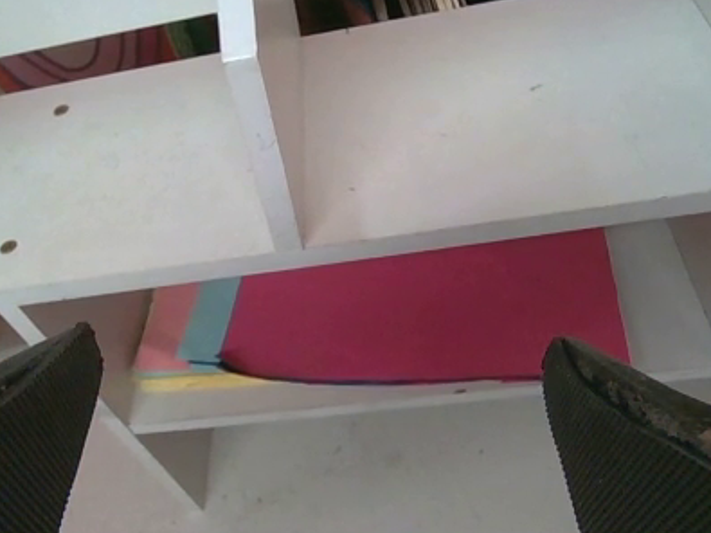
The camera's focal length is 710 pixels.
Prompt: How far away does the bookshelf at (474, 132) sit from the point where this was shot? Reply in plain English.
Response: Around 300mm.

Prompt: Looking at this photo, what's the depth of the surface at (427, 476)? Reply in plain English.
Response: It's 468mm away.

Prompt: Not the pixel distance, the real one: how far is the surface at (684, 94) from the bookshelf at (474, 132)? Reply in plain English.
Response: Roughly 85mm.

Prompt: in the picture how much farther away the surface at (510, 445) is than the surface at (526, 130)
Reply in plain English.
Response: Around 175mm, I think.

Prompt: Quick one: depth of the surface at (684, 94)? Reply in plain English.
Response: The depth is 291mm.

